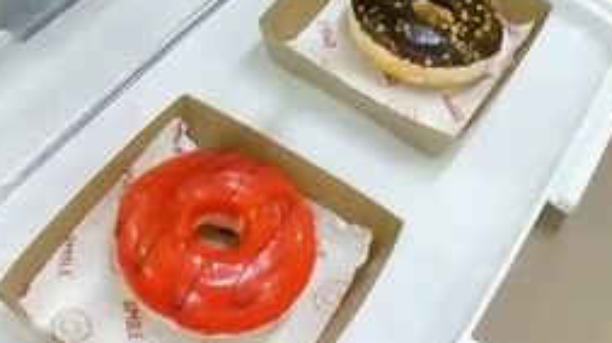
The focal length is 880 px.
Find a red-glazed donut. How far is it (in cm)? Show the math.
Position in the image: (199, 283)
Edges: (117, 242), (315, 242)
Size in the image = 315 - 117 = 198 px
Actual size ~ 9.1 cm
Distance from the camera = focal length * actual size / size in the image = 880 * 9.1 / 198 = 40.4 cm
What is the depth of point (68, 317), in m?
0.379
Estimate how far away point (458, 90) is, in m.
0.517
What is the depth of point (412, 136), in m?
0.480
